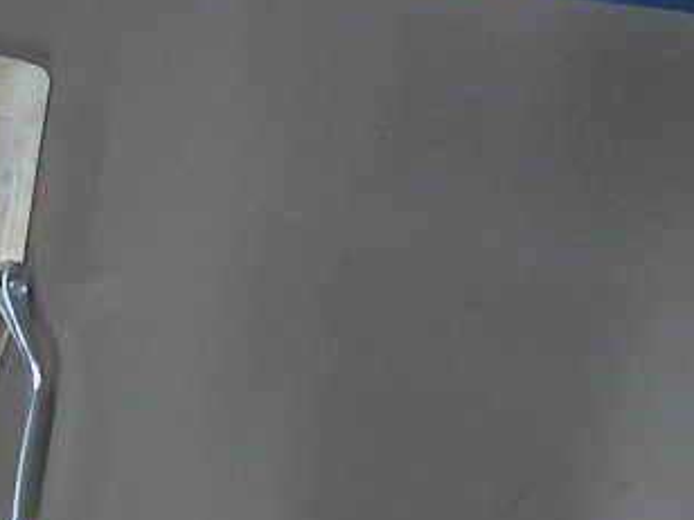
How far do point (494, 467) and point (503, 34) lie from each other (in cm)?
12.5

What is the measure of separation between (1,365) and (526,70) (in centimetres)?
18.6

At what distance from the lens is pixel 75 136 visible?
33.3 cm

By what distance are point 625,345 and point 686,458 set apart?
36 millimetres

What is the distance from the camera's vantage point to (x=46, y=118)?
1.101ft

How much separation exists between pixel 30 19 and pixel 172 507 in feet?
0.521

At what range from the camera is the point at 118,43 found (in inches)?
12.97

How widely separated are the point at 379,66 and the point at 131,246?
0.310 ft

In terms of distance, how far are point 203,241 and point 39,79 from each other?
0.070m

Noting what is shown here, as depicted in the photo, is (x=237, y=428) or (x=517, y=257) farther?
(x=237, y=428)

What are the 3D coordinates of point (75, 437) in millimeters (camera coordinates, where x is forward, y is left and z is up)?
(334, 86, -57)

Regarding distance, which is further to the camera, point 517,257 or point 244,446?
point 244,446

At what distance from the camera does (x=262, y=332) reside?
0.318 metres

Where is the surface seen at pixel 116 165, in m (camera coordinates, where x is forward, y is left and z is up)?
(0.330, 0.071, 0.029)

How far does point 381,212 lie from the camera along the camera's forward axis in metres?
0.308

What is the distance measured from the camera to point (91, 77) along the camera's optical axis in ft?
1.089

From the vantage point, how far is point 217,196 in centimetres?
32.2

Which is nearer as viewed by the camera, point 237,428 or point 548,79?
point 548,79

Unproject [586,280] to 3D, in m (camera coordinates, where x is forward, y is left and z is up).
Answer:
(0.293, -0.068, -0.006)

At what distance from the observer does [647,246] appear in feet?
0.947

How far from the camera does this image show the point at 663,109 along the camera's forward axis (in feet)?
0.943
